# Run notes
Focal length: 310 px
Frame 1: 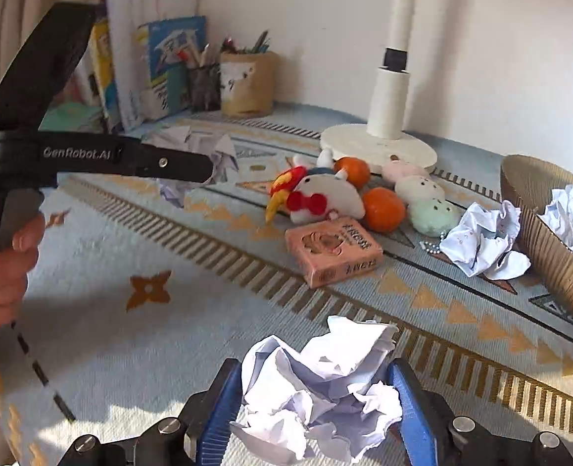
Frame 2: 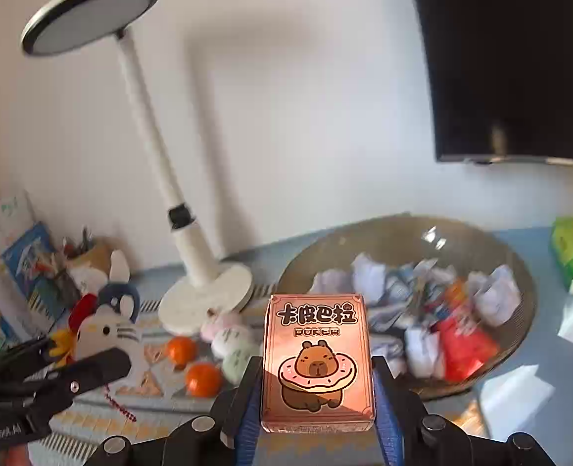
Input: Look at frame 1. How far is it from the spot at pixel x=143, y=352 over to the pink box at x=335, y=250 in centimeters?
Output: The distance of the spot at pixel x=143, y=352 from the pink box at x=335, y=250 is about 14.2 cm.
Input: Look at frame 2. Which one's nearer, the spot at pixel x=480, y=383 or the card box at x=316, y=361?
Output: Weighing the spot at pixel x=480, y=383 against the card box at x=316, y=361 for camera distance, the nearer is the card box at x=316, y=361.
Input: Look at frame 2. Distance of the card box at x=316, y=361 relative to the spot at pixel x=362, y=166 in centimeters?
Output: The distance from the spot at pixel x=362, y=166 to the card box at x=316, y=361 is 38.3 cm.
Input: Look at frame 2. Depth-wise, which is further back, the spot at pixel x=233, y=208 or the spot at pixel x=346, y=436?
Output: Of the spot at pixel x=233, y=208 and the spot at pixel x=346, y=436, the one with the larger depth is the spot at pixel x=233, y=208.
